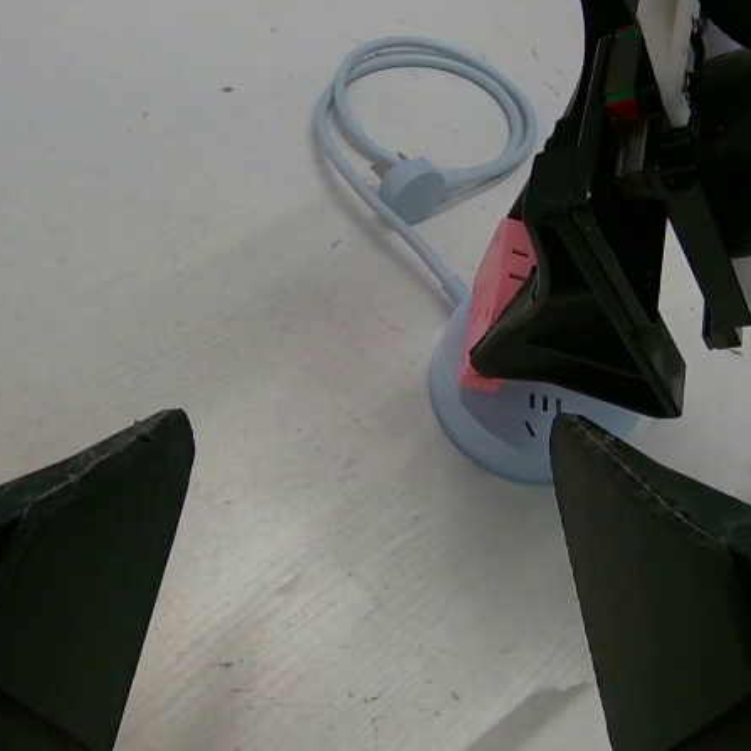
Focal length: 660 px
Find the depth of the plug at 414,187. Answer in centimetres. 36 centimetres
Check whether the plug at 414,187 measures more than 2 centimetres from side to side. yes
